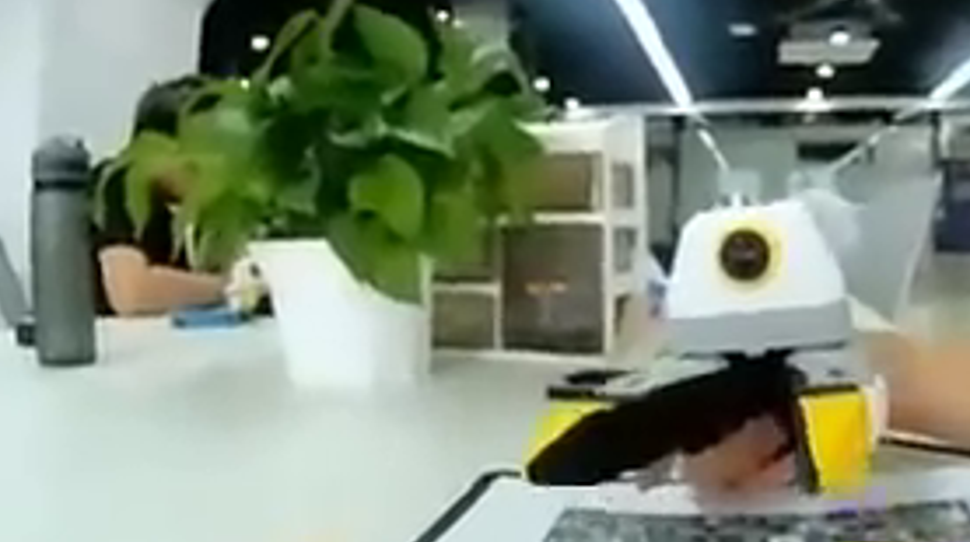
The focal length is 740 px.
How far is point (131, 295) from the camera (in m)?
1.129
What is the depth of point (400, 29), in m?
0.600
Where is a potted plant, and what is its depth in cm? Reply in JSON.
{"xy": [365, 155], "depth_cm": 53.7}
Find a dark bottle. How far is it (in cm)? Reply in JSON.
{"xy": [64, 291], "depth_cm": 64.5}
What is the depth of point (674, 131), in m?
5.868
